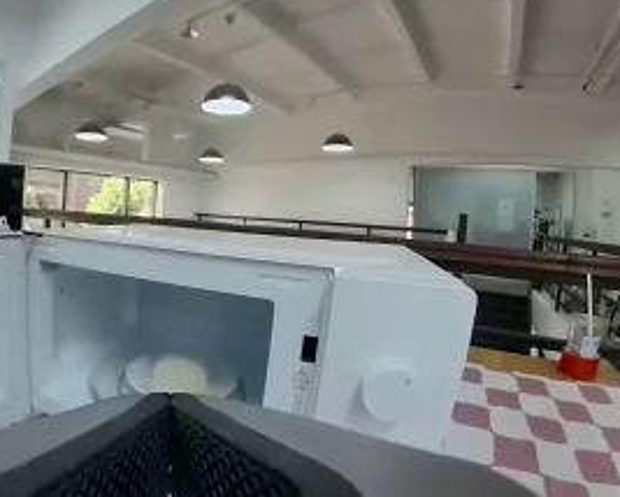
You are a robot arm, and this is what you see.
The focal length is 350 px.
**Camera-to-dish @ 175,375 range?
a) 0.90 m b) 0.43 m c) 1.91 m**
b

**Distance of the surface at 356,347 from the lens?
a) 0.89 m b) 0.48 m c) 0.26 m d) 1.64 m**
c

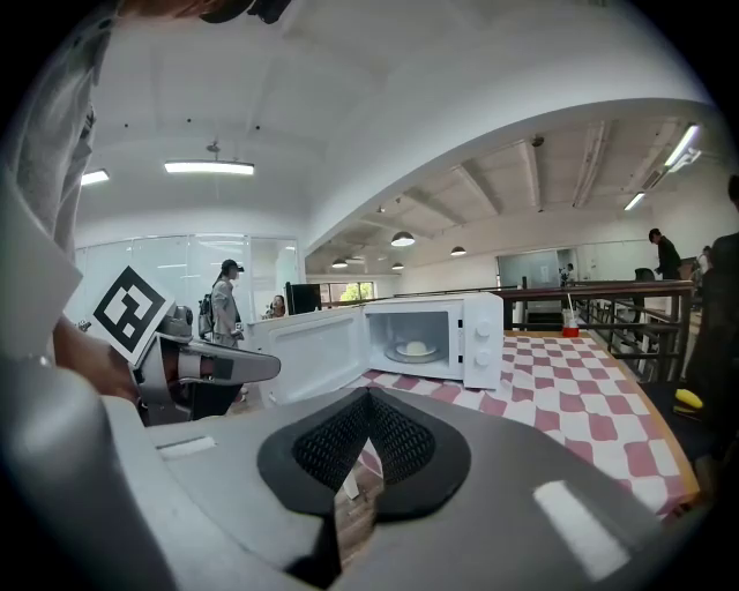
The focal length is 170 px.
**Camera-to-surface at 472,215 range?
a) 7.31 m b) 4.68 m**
b

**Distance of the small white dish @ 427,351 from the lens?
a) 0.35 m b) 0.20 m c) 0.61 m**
c

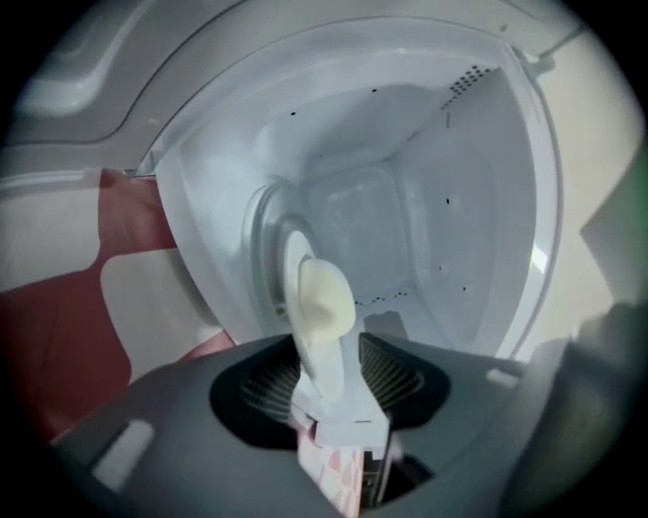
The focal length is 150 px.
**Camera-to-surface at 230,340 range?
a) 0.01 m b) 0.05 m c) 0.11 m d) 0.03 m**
c

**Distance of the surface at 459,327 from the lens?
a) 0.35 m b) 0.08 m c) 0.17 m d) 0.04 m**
c

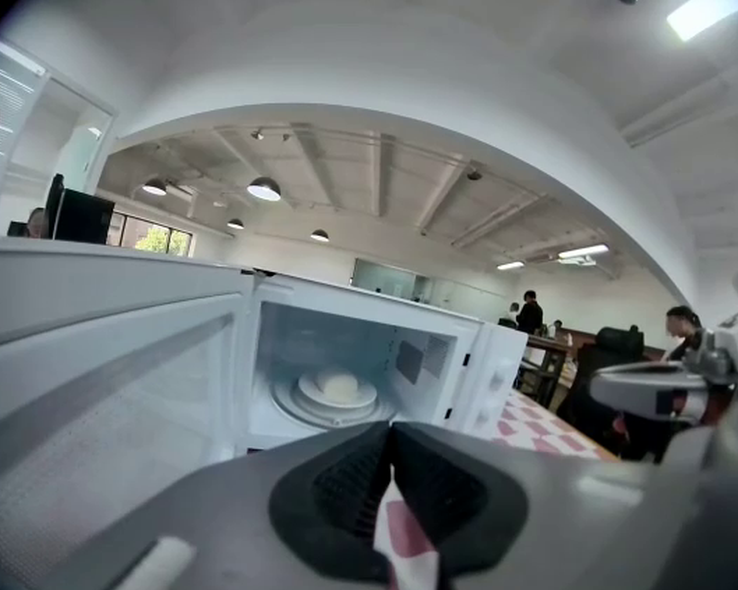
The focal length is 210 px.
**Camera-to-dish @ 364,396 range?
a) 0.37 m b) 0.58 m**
a

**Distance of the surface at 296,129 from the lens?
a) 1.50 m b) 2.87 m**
b

